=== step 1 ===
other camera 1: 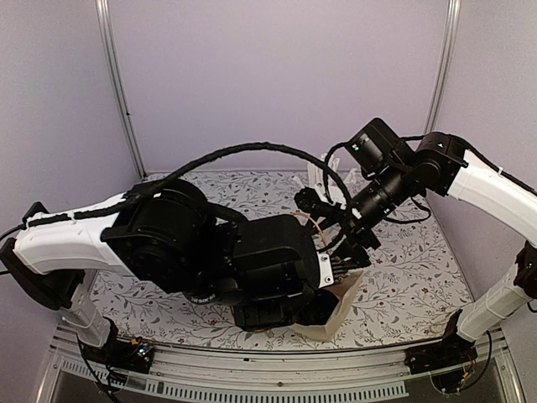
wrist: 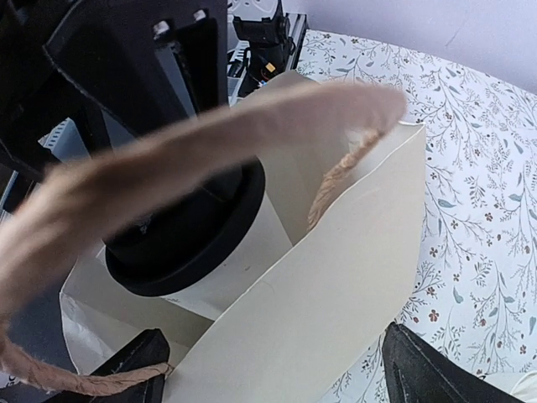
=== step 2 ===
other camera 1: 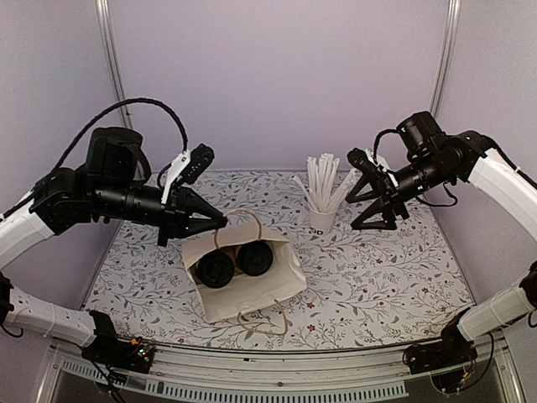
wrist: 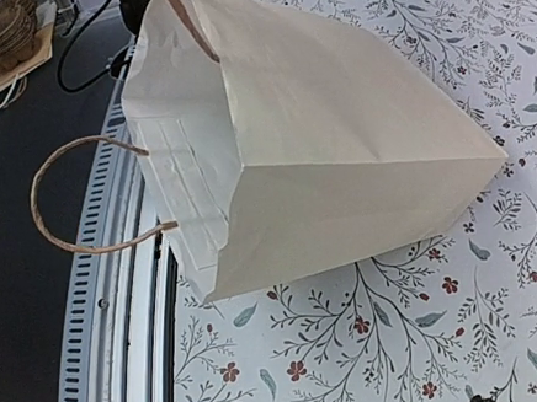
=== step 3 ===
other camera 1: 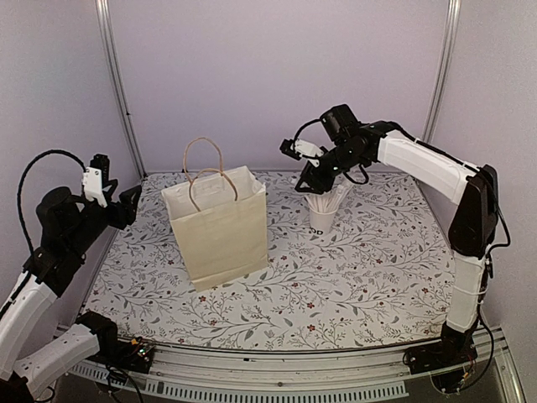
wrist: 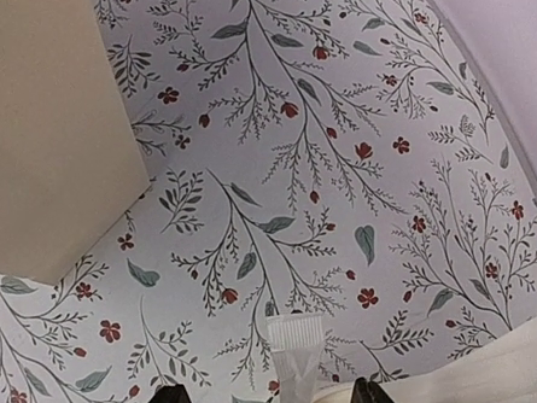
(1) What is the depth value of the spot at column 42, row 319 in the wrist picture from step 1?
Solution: 0.348 m or so.
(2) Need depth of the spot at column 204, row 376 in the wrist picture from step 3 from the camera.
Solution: The depth is 0.281 m.
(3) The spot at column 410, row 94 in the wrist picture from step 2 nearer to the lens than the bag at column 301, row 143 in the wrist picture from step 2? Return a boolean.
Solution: False
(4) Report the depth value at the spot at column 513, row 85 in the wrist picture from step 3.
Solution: Close to 0.389 m.
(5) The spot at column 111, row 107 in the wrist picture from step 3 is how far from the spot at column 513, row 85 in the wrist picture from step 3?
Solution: I'd say 0.413 m.
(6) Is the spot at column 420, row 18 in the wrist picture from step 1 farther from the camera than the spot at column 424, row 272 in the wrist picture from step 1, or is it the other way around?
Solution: The spot at column 420, row 18 in the wrist picture from step 1 is farther.
